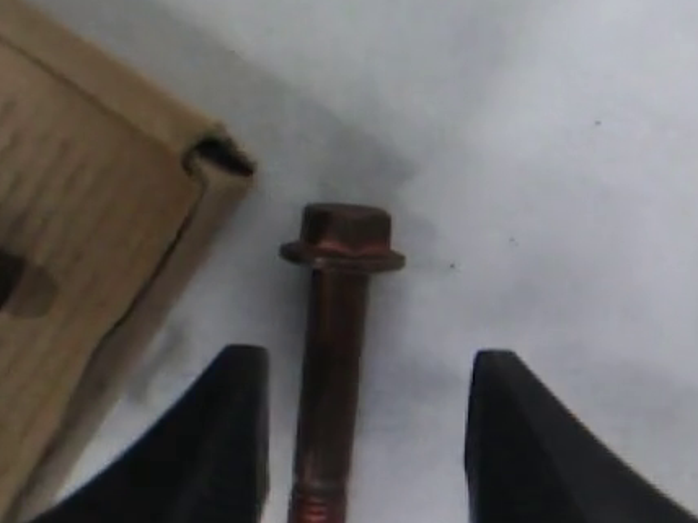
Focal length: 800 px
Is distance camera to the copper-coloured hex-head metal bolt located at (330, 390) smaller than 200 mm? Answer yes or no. Yes
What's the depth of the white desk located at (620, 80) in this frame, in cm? Approximately 13.7 cm
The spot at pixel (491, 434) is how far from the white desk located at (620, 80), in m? Approximately 0.068 m
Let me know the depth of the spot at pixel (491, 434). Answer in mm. Approximately 105 mm
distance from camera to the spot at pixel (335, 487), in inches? Approximately 5.4 in
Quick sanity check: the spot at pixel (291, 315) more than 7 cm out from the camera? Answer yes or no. Yes
